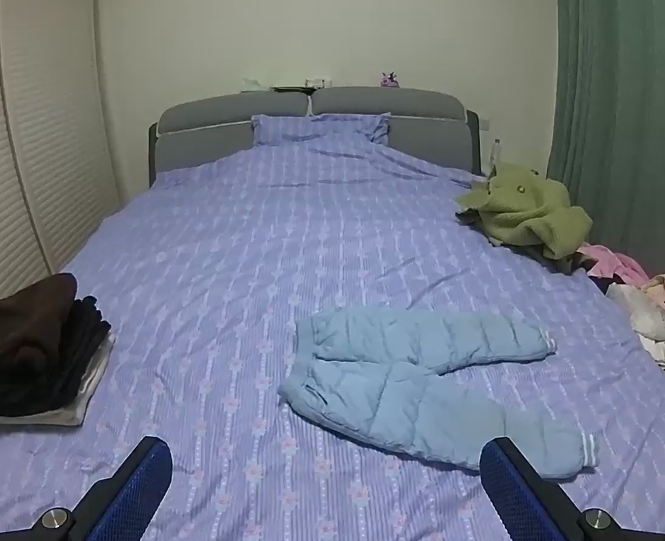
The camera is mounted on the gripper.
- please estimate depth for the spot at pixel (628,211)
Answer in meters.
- 1.49 metres
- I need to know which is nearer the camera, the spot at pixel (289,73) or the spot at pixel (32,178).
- The spot at pixel (32,178)
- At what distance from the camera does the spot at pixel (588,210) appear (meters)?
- 1.79 metres
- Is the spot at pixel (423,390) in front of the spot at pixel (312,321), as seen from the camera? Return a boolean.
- True
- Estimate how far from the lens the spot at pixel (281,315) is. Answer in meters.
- 0.76 metres
